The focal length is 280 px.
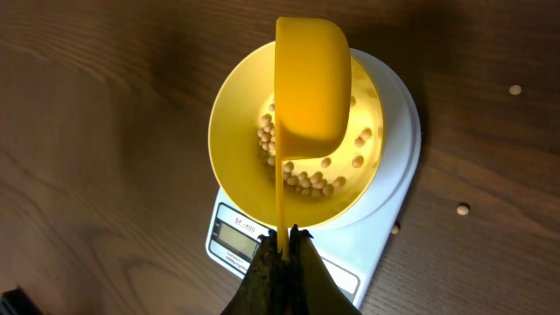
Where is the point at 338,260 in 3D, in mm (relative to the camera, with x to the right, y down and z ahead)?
(47, 80, 218)

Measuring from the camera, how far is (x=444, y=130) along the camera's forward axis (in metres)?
0.209

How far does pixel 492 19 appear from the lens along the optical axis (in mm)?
200

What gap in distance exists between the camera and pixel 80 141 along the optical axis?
0.420m

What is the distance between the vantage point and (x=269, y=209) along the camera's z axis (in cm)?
19.2

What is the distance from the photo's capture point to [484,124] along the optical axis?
198 mm

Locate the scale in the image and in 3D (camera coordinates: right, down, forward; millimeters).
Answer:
(398, 175), at (81, 13, 190)

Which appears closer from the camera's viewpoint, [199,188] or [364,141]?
[364,141]

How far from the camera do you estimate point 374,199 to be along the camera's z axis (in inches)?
7.68

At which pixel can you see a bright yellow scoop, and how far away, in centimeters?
[311,87], 10.6 centimeters

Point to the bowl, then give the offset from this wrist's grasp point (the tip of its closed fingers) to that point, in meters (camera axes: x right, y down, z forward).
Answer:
[229, 131], offset (-0.035, -0.053, 0.116)

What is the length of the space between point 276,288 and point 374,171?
102 mm

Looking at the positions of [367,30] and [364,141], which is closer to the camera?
[364,141]

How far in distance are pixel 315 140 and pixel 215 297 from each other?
0.255 metres

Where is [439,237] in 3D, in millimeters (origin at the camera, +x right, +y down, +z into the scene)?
(120, 60, 207)

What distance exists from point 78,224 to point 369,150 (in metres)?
0.433

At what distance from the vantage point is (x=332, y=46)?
10.8 cm

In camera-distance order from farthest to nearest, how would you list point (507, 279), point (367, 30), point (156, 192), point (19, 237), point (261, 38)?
point (19, 237), point (156, 192), point (261, 38), point (367, 30), point (507, 279)

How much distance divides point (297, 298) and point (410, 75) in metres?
0.211

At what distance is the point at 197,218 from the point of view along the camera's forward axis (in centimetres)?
31.2
